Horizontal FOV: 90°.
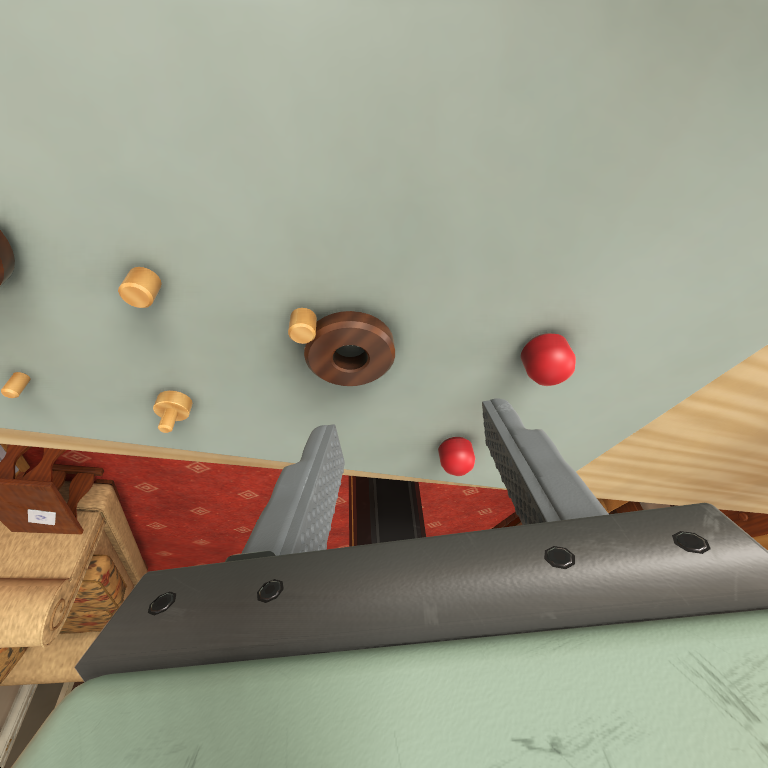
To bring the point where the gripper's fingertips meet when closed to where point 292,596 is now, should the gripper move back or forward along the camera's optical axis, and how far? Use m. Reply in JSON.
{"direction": "back", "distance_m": 0.096}

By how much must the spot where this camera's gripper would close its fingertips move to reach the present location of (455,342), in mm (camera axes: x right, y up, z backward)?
(25, 42, -34)

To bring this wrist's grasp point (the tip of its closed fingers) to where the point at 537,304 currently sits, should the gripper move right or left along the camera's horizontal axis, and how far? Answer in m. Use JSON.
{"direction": "right", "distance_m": 0.061}

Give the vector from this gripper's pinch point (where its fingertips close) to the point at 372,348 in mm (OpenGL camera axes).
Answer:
(-17, 38, -18)

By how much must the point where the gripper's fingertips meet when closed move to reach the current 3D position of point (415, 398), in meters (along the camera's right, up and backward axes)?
(0.008, 0.012, -0.067)

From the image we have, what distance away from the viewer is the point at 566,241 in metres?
0.157

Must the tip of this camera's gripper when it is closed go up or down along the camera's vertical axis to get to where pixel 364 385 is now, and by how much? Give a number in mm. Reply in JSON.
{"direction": "up", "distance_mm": 20}

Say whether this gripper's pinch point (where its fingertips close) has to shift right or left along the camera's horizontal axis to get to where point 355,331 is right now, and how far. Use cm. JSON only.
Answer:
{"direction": "left", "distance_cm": 2.4}

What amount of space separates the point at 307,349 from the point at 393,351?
41mm

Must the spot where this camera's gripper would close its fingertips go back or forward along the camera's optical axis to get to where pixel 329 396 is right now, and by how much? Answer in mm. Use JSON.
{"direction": "forward", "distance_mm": 59}

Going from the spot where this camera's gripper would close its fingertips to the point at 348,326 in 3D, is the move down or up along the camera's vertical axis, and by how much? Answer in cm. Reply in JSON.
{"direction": "up", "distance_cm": 4.6}

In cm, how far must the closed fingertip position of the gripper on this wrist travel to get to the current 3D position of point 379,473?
16.6

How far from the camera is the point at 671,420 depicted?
0.287 meters

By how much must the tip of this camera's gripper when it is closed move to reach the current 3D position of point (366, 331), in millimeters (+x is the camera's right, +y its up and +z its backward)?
(-19, 44, -9)

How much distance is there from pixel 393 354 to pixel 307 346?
0.041 m

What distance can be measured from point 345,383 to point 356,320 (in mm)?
40

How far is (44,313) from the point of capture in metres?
0.165

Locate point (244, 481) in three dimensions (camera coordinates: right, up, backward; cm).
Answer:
(-71.8, -50.2, -196.4)

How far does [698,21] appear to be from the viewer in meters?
0.108

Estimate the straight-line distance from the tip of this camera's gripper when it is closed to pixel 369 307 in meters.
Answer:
0.060
